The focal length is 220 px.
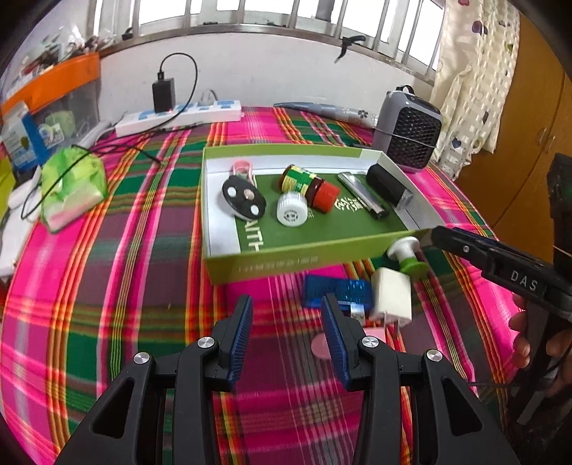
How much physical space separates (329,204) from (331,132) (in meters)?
0.261

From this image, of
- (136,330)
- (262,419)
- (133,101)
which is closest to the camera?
(262,419)

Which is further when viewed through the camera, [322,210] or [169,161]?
[169,161]

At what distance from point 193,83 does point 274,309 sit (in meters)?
0.590

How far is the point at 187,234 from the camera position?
0.181m

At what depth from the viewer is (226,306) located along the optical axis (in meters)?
0.147

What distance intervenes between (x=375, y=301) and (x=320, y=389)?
0.245 ft

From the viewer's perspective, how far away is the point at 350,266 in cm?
18.4

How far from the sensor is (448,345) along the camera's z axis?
14.1cm

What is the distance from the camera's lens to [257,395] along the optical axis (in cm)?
11.1

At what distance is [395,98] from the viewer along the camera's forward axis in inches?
9.39

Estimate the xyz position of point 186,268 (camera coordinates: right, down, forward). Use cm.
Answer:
(-7.6, 2.0, 16.0)

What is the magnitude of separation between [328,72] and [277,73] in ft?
0.503

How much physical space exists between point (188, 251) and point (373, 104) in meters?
0.753

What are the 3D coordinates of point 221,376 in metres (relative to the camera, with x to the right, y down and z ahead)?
(-0.022, 0.046, 0.064)

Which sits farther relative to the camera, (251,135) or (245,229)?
(251,135)

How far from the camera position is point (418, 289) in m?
0.177

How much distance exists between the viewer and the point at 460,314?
0.163 meters

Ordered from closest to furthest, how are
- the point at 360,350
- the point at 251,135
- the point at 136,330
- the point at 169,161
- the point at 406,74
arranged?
1. the point at 360,350
2. the point at 136,330
3. the point at 169,161
4. the point at 251,135
5. the point at 406,74

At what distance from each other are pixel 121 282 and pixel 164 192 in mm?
111

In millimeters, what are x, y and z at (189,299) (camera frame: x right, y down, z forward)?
(-68, 41, 145)

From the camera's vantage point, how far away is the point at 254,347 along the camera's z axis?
0.131m

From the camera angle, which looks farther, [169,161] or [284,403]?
[169,161]
